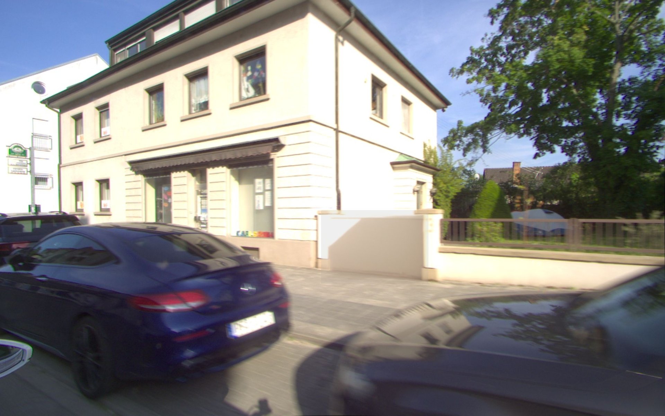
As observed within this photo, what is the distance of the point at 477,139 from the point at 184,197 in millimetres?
14600

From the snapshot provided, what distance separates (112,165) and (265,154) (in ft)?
30.0

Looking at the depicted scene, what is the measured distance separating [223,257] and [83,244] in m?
1.42

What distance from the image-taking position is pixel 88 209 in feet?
52.9

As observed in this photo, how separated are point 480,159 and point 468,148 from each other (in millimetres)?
1369

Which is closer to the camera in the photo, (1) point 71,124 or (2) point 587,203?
(1) point 71,124

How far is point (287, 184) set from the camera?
9319 mm

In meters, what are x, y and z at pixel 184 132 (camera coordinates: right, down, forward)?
(-5.21, -2.75, 11.90)

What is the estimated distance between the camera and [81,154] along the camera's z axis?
16561mm

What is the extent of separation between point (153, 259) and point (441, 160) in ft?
49.4

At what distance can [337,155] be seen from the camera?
385 inches

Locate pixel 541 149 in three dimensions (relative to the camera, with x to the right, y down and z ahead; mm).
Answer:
(10935, -3278, 17797)

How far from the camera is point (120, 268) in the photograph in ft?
9.67

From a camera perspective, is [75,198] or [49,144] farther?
[49,144]

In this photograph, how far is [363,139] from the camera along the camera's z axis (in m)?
11.3

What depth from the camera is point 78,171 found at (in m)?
16.6

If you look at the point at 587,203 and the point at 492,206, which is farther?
the point at 587,203

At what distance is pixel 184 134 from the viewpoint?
38.9 feet

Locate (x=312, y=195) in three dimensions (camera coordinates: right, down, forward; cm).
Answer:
(-54, -48, 890)

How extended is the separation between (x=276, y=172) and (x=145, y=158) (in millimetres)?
6787

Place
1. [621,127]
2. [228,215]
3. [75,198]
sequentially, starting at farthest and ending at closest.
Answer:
[75,198]
[621,127]
[228,215]

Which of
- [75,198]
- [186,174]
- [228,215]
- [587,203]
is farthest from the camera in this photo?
[587,203]

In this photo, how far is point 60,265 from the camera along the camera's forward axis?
3.44 m
